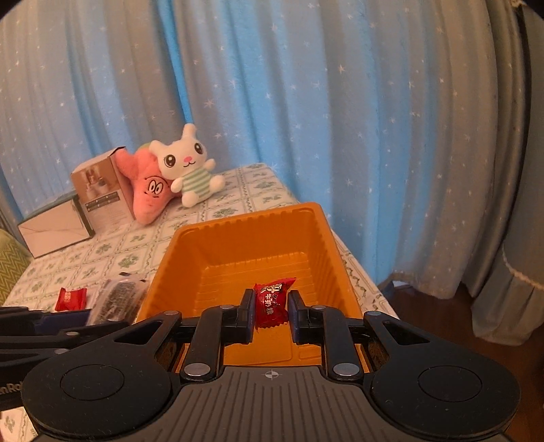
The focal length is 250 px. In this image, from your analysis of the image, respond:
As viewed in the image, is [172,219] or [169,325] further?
[172,219]

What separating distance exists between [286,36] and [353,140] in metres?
0.385

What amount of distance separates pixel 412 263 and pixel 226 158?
36.45 inches

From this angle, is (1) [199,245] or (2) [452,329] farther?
(2) [452,329]

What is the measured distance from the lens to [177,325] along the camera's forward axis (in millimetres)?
83

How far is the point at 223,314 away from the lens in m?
0.091

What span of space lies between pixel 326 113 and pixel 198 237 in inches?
23.18

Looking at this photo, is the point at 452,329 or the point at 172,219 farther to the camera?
the point at 452,329

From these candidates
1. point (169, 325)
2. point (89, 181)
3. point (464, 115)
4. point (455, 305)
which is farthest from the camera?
point (455, 305)

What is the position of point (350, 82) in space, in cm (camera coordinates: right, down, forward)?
(23.6, -44.5, 62.1)

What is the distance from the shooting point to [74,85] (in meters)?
0.630

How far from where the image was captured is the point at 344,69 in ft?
1.981

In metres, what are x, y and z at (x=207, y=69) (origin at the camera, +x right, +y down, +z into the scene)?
(-0.174, -0.467, 0.595)

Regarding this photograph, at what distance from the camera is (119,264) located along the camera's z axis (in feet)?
1.403

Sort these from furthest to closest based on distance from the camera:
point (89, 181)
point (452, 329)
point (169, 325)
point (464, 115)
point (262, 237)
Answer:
1. point (452, 329)
2. point (464, 115)
3. point (89, 181)
4. point (262, 237)
5. point (169, 325)

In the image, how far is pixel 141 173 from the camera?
1.830ft

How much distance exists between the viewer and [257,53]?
0.618 metres

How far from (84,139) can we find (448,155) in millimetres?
1371

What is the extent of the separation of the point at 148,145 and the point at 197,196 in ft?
0.692

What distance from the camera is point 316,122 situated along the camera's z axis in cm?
73.4

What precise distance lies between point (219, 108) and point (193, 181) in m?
0.270

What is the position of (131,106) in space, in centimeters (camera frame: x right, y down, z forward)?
(-45.8, -42.7, 67.9)

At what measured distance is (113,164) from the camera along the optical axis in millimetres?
519
